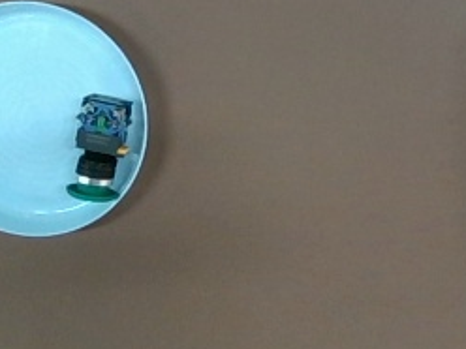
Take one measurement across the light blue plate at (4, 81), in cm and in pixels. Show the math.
Real size ≈ 18.3 cm
Edge pixels: (30, 2), (30, 235)
Size in the image = 235 - 2 = 233 px
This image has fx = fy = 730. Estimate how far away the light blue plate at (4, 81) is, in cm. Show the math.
Depth = focal length · real size / size in the image = 730 · 18.3 / 233 = 57.3 cm
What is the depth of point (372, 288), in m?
0.58
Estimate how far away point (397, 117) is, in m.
0.56
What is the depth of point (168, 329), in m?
0.60
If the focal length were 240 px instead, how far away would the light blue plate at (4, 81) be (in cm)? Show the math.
Depth = focal length · real size / size in the image = 240 · 18.3 / 233 = 18.8 cm
